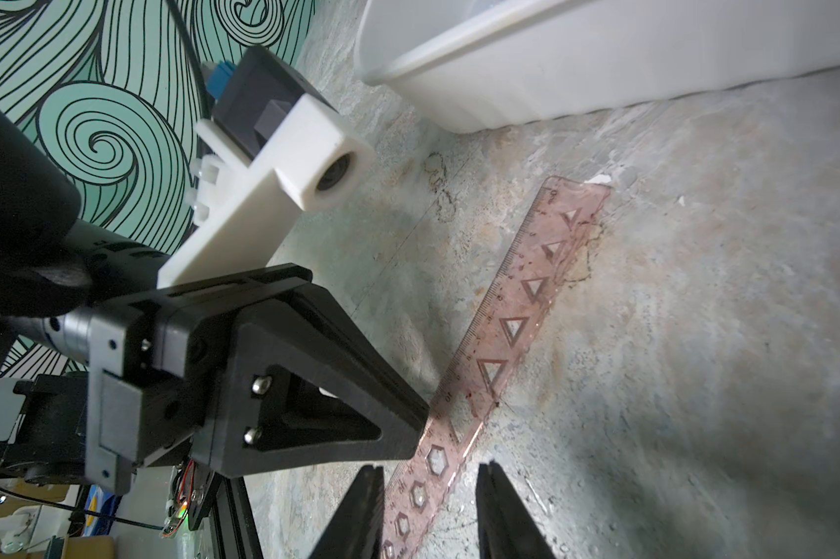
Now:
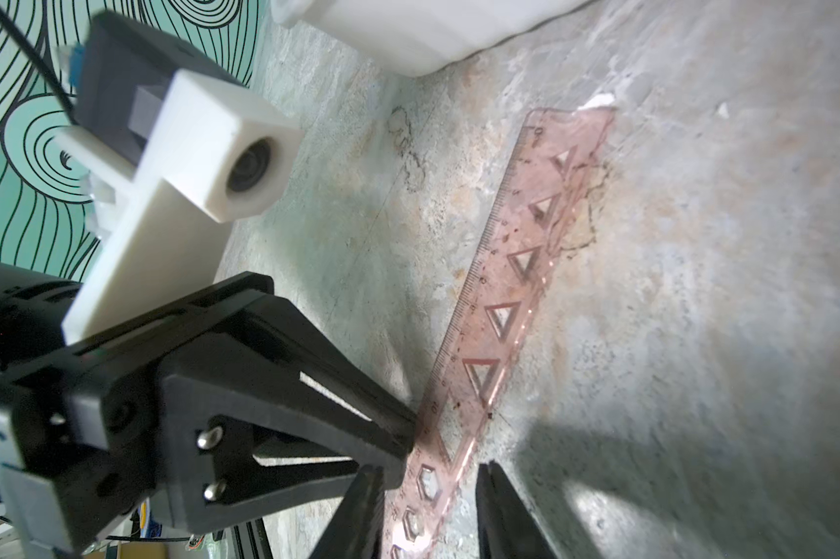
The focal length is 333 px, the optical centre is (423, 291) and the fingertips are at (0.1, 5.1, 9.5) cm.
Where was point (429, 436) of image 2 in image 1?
[441, 421]
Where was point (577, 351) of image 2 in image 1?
[571, 356]
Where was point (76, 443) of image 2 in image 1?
[155, 369]
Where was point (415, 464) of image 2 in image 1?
[425, 445]
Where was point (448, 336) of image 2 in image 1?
[466, 340]
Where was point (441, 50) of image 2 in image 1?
[483, 119]
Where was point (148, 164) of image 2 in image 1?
[263, 157]
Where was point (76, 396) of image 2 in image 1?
[169, 327]
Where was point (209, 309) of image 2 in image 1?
[265, 285]
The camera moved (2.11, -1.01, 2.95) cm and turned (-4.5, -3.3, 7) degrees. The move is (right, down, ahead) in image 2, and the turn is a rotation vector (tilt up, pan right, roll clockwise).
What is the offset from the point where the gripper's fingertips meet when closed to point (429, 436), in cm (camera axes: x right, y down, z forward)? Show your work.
Match in image 1: (441, 421)
Lens distortion: small
Corrected for the turn = (441, 421) rotated by (4.5, 3.3, -7) degrees = (473, 388)
Parallax in y = 388 - 436 = -48 px
Pixels from centre = 388 - 291 = 97 px
Depth = (focal length × move down - pixels from centre × move ahead) / parallax = (333 × (-1.01) - 97 × 2.95) / (-48) = (-336.33 - 286.15) / (-48) = -622.48 / (-48) = 13.0 cm
Right of the camera ≈ 0.3 cm
Down from the camera ≈ 5.3 cm
From the fingertips = (right, down, depth) - fingertips = (0.3, 5.3, 13.0) - (0.1, 5.1, 9.5) = (0.2, 0.2, 3.5) cm
Is that point where the fingertips would close? no
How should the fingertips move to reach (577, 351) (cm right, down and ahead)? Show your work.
Match in image 1: (571, 356)
Lens distortion: small, but non-square pixels can throw off triangulation
Depth ≈ 9.1 cm
Right of the camera = (x - centre x) × depth / focal length = (577 - 423) × 9.1 / 333 = 4.2 cm
Down from the camera = (y - centre y) × depth / focal length = (351 - 291) × 9.1 / 333 = 1.6 cm
From the fingertips = (right, down, depth) - fingertips = (4.2, 1.6, 9.1) - (0.1, 5.1, 9.5) = (4.1, -3.5, -0.4) cm
Is that point where the fingertips would close? no
